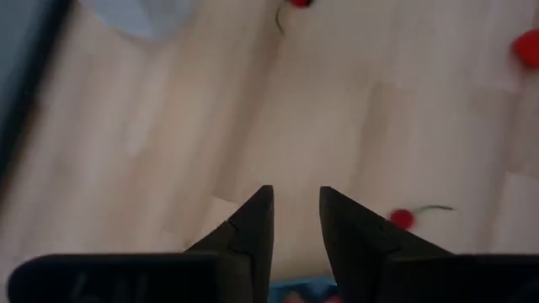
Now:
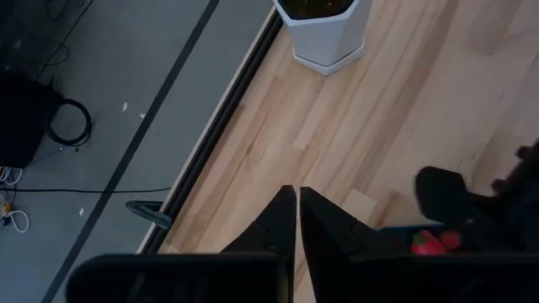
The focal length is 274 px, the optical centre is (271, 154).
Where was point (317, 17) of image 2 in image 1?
out of view
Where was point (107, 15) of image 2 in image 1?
out of view
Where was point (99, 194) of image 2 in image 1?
out of view
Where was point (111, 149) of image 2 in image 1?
out of view
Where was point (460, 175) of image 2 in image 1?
moved
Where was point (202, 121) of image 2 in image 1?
hidden
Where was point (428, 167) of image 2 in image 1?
moved
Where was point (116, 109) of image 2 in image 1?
out of view
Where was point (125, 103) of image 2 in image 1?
out of view
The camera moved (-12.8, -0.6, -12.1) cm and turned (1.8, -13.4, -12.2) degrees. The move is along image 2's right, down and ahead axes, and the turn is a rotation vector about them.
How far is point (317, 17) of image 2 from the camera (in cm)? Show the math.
Same point in image 1: out of view, so can't triangulate
Depth by eye ~ 36.5 cm
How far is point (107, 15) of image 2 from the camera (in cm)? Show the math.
Same point in image 1: out of view, so can't triangulate
Depth by eye ~ 200.9 cm
